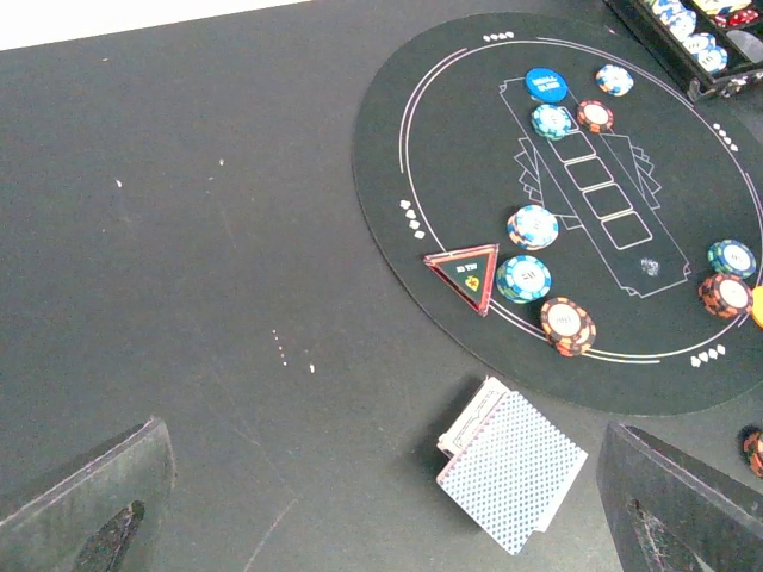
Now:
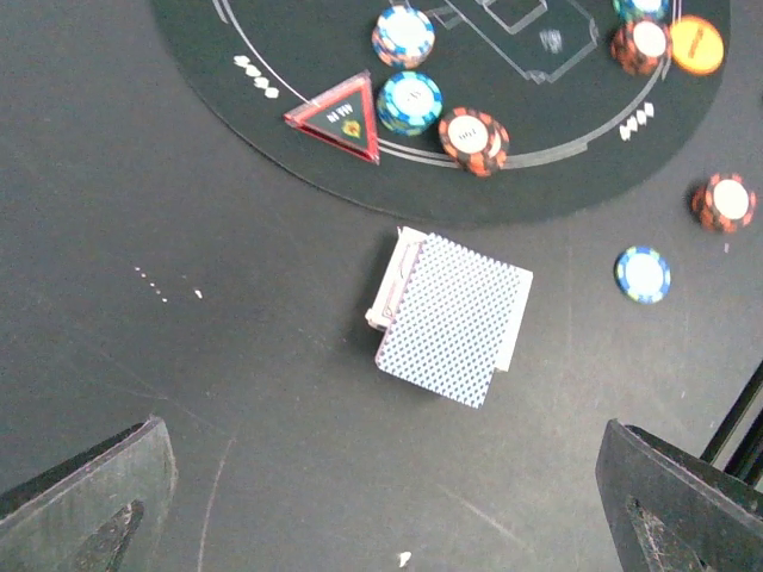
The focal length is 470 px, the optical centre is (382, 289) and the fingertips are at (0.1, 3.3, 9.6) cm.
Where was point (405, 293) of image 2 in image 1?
[481, 432]
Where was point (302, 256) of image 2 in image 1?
[401, 369]
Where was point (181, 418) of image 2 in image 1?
[262, 465]
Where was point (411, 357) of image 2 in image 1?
[469, 487]
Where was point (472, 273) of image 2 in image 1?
[539, 435]
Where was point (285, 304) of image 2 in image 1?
[375, 402]
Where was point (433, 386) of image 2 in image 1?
[480, 520]
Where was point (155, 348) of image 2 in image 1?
[264, 399]
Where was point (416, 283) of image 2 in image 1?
[492, 426]
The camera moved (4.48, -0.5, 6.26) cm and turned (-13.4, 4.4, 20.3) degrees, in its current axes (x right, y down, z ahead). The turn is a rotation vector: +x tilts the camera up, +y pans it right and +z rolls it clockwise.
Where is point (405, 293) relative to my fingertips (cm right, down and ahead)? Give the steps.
In image 1: (481, 432)
Lens distortion: small
Without the rotation = (481, 432) rotated by (13.4, -4.4, -20.3) degrees = (464, 284)
Parallax in x = 464 - 405 = 59 px
Pixels from centre = 464 - 382 = 82 px
Depth = (focal length × move right - pixels from centre × move ahead) / parallax = (470 × 4.48 - 82 × 6.26) / 59 = (2105.6 - 513.32) / 59 = 1592.28 / 59 = 27.0 cm
Right of the camera = (x - centre x) × depth / focal length = (405 - 382) × 27.0 / 470 = 1.3 cm
Down from the camera = (y - centre y) × depth / focal length = (293 - 289) × 27.0 / 470 = 0.2 cm
From the fingertips = (right, down, depth) - fingertips = (1.3, 0.2, 27.0) - (0.1, 3.3, 9.6) = (1.2, -3.1, 17.4) cm
If I closed now, would that point be between the fingertips? no
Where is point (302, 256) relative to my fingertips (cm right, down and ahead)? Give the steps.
In image 1: (401, 369)
Lens distortion: small
Without the rotation = (401, 369) rotated by (13.4, -4.4, -20.3) degrees = (372, 255)
Parallax in x = 372 - 302 = 70 px
Pixels from centre = 372 - 382 = -10 px
Depth = (focal length × move right - pixels from centre × move ahead) / parallax = (470 × 4.48 - (-10) × 6.26) / 70 = (2105.6 - (-62.6)) / 70 = 2168.2 / 70 = 31.0 cm
Right of the camera = (x - centre x) × depth / focal length = (302 - 382) × 31.0 / 470 = -5.3 cm
Down from the camera = (y - centre y) × depth / focal length = (256 - 289) × 31.0 / 470 = -2.2 cm
From the fingertips = (right, down, depth) - fingertips = (-5.3, -2.2, 31.0) - (0.1, 3.3, 9.6) = (-5.4, -5.5, 21.4) cm
If I closed now, would that point be between the fingertips? no
